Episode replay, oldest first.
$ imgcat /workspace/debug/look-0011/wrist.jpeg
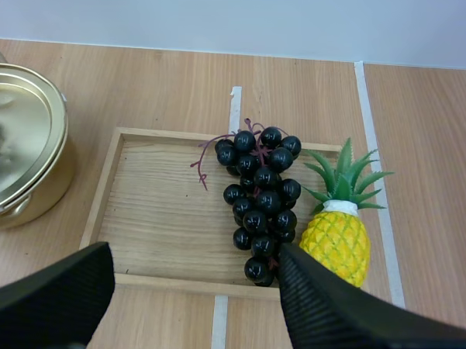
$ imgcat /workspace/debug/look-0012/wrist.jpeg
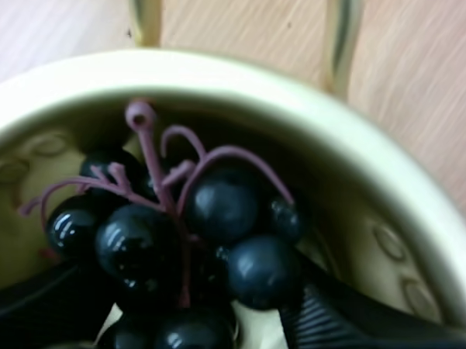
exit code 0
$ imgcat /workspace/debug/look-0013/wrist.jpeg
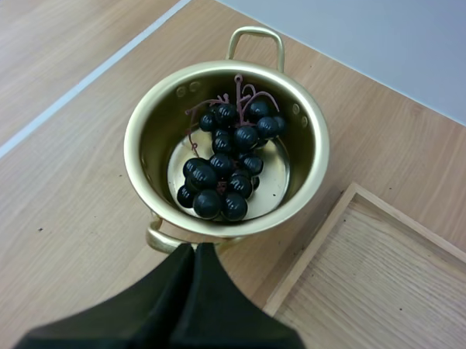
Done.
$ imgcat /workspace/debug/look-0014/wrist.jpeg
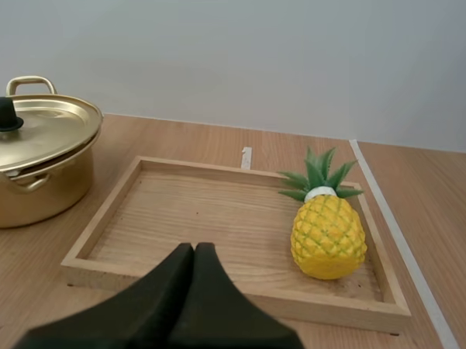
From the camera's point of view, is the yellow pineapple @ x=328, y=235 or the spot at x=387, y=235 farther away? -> The spot at x=387, y=235.
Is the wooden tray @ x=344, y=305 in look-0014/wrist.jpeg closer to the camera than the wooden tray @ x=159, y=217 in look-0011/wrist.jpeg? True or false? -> True.
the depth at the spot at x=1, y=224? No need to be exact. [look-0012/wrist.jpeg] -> ~11 centimeters.
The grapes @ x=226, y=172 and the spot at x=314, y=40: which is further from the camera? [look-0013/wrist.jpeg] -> The spot at x=314, y=40.
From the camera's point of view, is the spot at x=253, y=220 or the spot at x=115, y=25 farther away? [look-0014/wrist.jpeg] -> The spot at x=115, y=25.
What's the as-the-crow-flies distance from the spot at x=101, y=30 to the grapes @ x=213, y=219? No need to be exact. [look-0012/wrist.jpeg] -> ~13 centimeters.
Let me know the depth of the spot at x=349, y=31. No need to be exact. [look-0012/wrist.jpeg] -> ~14 centimeters.
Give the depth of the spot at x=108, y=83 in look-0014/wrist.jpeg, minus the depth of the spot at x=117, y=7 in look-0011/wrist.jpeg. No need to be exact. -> 10 centimeters.
